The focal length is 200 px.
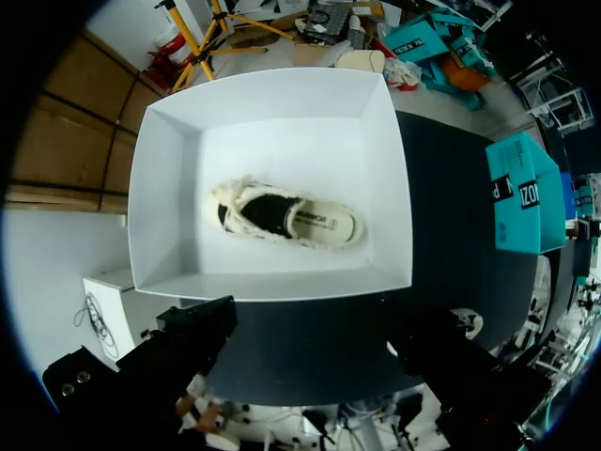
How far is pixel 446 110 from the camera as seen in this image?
1.110 metres

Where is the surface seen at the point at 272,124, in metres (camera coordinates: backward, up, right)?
(-0.340, 0.204, -0.064)

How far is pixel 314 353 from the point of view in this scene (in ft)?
1.138

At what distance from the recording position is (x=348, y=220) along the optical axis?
0.313 m

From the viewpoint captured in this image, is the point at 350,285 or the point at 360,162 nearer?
the point at 350,285

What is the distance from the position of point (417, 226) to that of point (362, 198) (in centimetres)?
12.8

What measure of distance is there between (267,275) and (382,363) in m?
0.325

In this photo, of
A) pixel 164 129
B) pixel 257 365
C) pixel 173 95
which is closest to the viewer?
pixel 173 95

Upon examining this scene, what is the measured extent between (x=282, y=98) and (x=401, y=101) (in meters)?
1.332

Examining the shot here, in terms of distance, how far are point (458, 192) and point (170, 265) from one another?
2.025ft

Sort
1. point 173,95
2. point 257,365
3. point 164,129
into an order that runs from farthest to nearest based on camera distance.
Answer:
point 257,365, point 164,129, point 173,95

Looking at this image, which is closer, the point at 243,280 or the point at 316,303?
the point at 243,280

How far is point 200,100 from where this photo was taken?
239 millimetres

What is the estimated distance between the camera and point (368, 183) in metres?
0.342

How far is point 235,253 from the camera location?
0.342 metres

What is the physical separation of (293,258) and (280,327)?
0.452ft

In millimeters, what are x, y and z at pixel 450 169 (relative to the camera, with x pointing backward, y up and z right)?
(-347, 139, 326)

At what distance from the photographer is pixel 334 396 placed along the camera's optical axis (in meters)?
0.349

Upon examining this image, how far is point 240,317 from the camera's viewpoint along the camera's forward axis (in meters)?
0.344

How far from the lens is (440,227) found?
34.8 centimetres

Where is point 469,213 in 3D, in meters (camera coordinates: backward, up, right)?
(-0.349, 0.040, 0.382)

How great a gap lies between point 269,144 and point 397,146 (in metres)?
0.228

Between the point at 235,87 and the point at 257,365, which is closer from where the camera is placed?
the point at 235,87
